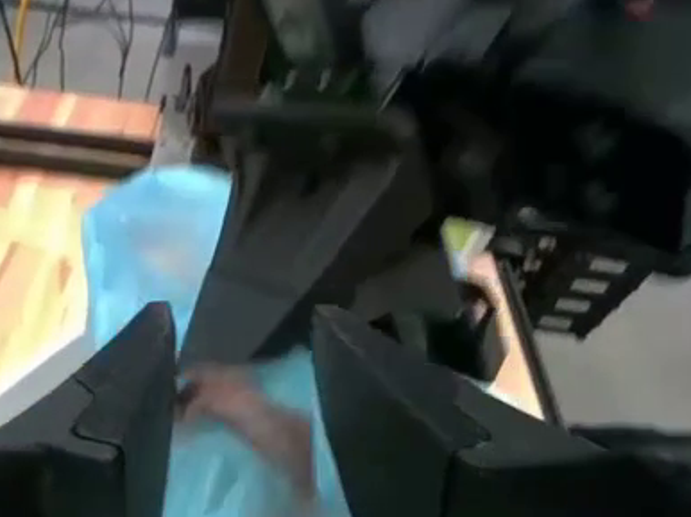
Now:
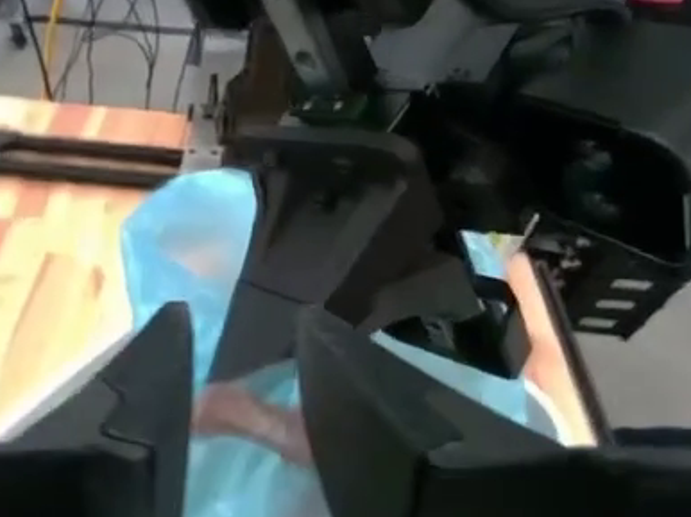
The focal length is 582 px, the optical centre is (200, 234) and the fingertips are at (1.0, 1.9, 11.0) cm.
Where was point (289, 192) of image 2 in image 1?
[267, 173]
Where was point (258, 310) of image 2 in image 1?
[230, 301]
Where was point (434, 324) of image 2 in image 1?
[407, 321]
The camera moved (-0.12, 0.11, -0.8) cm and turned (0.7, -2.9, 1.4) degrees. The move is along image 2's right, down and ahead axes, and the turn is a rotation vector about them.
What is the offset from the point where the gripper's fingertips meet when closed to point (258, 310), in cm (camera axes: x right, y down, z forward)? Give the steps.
In image 1: (230, 301)
Lens distortion: small
Without the rotation = (230, 301) rotated by (-0.7, 2.9, -1.4) degrees = (261, 307)
Shift in x = 261 − 258 = 3 px, too small to triangulate
Estimated depth ≈ 15.0 cm
Right of the camera = (x − centre x) × depth ÷ focal length = (258 − 200) × 15.0 ÷ 582 = 1.5 cm
Down from the camera = (y − centre y) × depth ÷ focal length = (310 − 234) × 15.0 ÷ 582 = 2.0 cm
From the fingertips = (right, down, depth) − fingertips = (1.5, 2.0, 15.0) − (1.0, 1.9, 11.0) = (0.5, 0.1, 4.0) cm
Would closing now pinch that exact spot? no
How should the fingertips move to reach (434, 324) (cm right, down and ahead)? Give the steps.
In image 1: (407, 321)
Lens distortion: small
Without the rotation = (407, 321) rotated by (-0.7, 2.9, -1.4) degrees = (443, 325)
Shift in x = 443 − 434 = 9 px, too small to triangulate
Estimated depth ≈ 21.0 cm
Right of the camera = (x − centre x) × depth ÷ focal length = (434 − 200) × 21.0 ÷ 582 = 8.4 cm
Down from the camera = (y − centre y) × depth ÷ focal length = (324 − 234) × 21.0 ÷ 582 = 3.2 cm
From the fingertips = (right, down, depth) − fingertips = (8.4, 3.2, 21.0) − (1.0, 1.9, 11.0) = (7.4, 1.3, 10.0) cm
Would closing now pinch that exact spot? no
